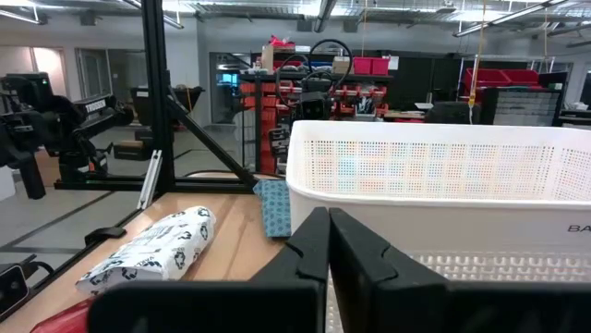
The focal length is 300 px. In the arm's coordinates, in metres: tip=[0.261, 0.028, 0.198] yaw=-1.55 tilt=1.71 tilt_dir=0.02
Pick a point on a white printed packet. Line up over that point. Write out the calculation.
White printed packet: pixel (157, 257)
Going straight down, the gripper lands: below the picture
Gap right in the picture ≈ -0.181 m
Gap up in the picture ≈ 0.234 m
Picture right, in the arm's axes = (cos(yaw), sin(yaw)) = (cos(-1.55), sin(-1.55)) = (0.021, -1.000)
Picture up, in the arm's axes = (-sin(yaw), cos(yaw)) = (1.000, 0.021)
Move = gap right * picture right + gap up * picture up = -0.181 * (0.021, -1.000) + 0.234 * (1.000, 0.021) = (0.230, 0.186) m
Goal = tip + move = (0.261, 0.028) + (0.230, 0.186) = (0.491, 0.214) m
Length of the move = sqrt(0.230^2 + 0.186^2) = 0.296 m
Lined up before the move (within 0.02 m)? 0.296 >= 0.02, so no
